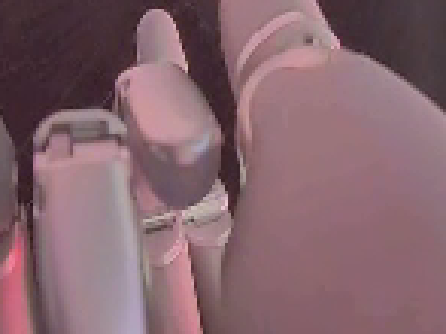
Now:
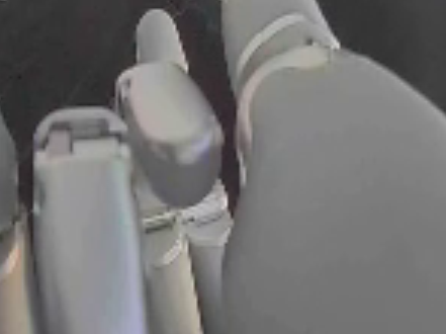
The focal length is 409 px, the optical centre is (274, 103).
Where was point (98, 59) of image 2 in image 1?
[92, 60]
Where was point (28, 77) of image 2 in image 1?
[22, 78]
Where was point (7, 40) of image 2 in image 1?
[1, 42]
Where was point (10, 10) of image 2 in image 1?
[4, 11]
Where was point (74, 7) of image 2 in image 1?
[67, 8]
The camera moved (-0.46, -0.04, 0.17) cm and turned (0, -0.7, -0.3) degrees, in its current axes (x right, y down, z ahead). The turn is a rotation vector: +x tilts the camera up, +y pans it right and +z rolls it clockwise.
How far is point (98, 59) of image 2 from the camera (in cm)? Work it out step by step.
Same point in image 1: (92, 60)
Lens distortion: too large to triangulate
Depth ≈ 83.7 cm
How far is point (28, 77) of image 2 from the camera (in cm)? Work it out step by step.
Same point in image 1: (22, 78)
Lens distortion: too large to triangulate
Depth ≈ 74.2 cm
